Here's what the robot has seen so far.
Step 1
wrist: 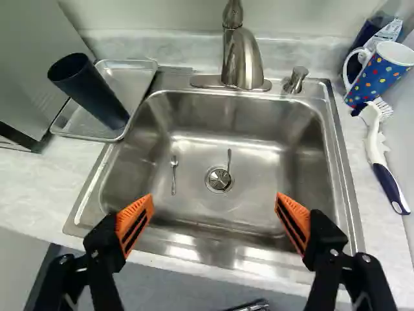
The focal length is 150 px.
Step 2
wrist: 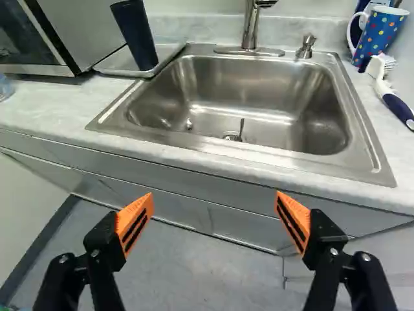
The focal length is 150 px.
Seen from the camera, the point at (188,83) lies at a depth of 656 millimetres.
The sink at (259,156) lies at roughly 292 millimetres from the camera.
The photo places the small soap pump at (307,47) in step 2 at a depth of 501 millimetres.
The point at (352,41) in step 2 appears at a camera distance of 471 millimetres.
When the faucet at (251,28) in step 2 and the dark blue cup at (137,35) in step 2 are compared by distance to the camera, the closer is the dark blue cup.
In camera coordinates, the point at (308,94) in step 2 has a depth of 545 millimetres.
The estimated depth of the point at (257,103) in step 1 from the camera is 487 millimetres.
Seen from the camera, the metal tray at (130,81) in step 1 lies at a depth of 534 millimetres.
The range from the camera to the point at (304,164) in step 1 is 471 millimetres.
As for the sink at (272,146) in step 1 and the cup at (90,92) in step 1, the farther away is the sink.
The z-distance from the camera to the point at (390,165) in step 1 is 347 millimetres.
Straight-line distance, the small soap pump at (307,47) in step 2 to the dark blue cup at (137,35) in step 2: 531 millimetres.
